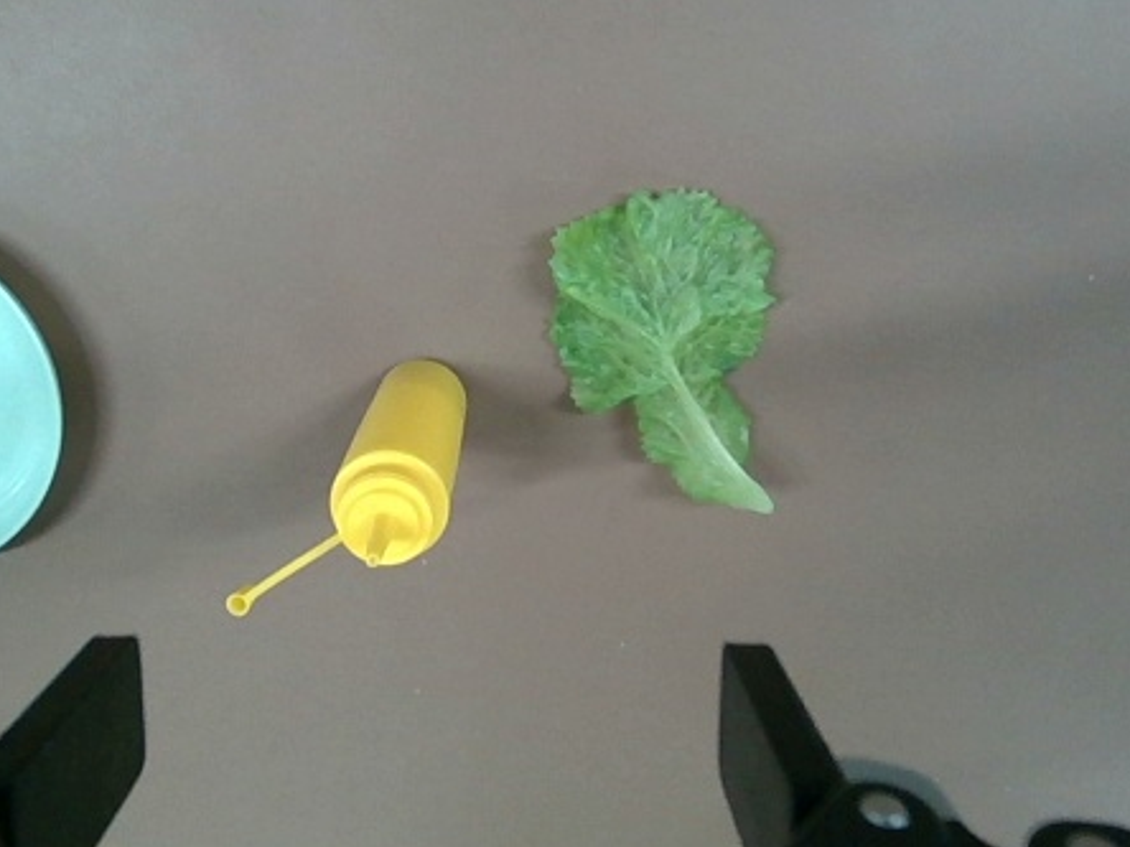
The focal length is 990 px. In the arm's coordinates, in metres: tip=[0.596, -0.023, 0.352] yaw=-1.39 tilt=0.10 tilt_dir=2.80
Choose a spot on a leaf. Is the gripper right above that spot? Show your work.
Leaf: at (660, 275)
Spot straight below the gripper: (510, 284)
Error right in the picture: about 0.074 m
Error up in the picture: about 0.007 m
Picture right, in the arm's axes = (cos(yaw), sin(yaw)) = (cos(-1.39), sin(-1.39)) = (0.180, -0.984)
Picture up, in the arm's axes = (-sin(yaw), cos(yaw)) = (0.984, 0.180)
Move = error right * picture right + error up * picture up = 0.074 * (0.180, -0.984) + 0.007 * (0.984, 0.180) = (0.020, -0.072) m
Target = tip + move = (0.596, -0.023) + (0.020, -0.072) = (0.616, -0.095) m
Length of the move = sqrt(0.020^2 + (-0.072)^2) = 0.075 m
Lined up (within 0.02 m)? 0.075 >= 0.02, so no
